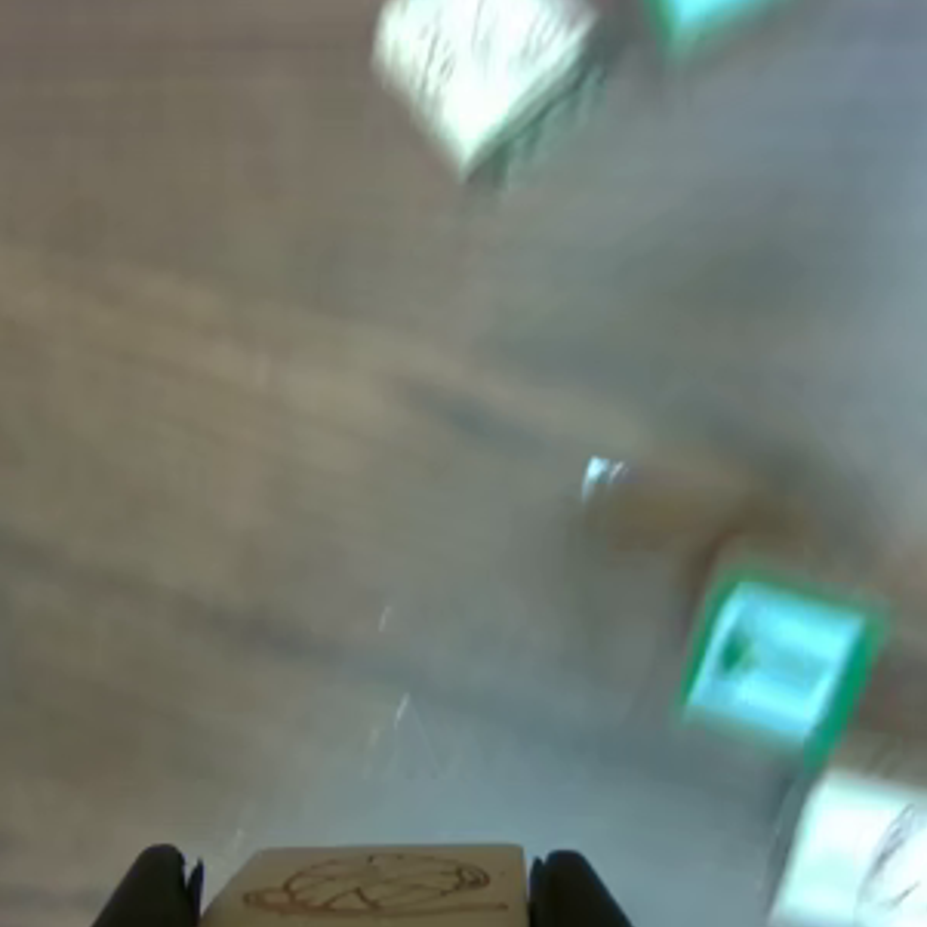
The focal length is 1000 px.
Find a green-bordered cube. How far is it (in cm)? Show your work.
Position in the image: (789, 639)
Edge pixels: (696, 633), (858, 692)
Size in the image = sqrt((858 - 696)**2 + (692 - 633)**2) = 172 px
Actual size ~ 3.0 cm
Depth = focal length * actual size / size in the image = 1000 * 3.0 / 172 = 17.4 cm
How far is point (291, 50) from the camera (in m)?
0.223
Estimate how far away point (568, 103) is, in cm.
20.5
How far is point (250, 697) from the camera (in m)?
0.256
